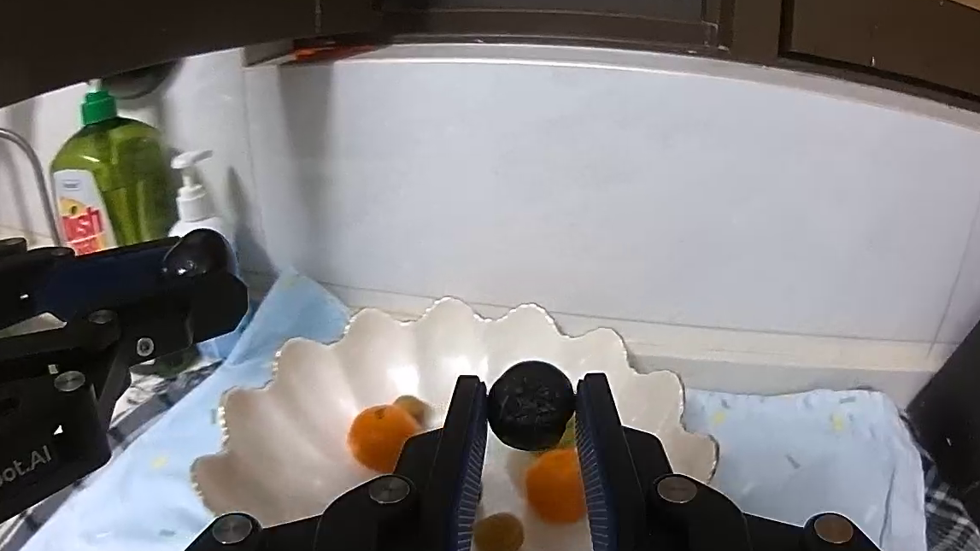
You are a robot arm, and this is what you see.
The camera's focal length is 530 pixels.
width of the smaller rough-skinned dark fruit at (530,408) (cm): 2
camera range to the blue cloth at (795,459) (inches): 12
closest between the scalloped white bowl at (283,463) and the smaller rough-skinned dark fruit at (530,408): smaller rough-skinned dark fruit
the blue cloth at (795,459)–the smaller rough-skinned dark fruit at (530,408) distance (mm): 292
